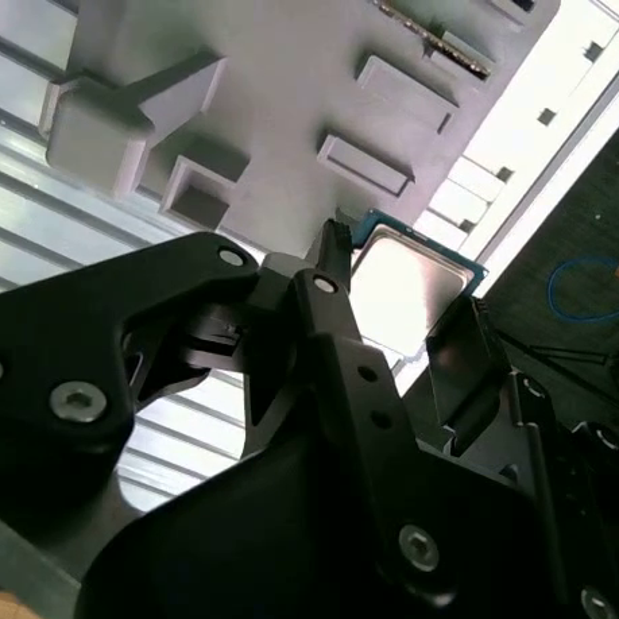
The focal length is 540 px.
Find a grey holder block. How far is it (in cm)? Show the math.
Location: (380, 77)
Edges: (362, 67), (449, 119)
Span in the image = √((449 - 362)² + (119 - 67)²) = 101 px
Physical span ≈ 5.5 cm
Depth = focal length × physical span / span in the image = 540 × 5.5 / 101 = 29.4 cm
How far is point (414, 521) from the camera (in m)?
0.068
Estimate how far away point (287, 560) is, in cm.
6.4
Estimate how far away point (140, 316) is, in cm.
8.5
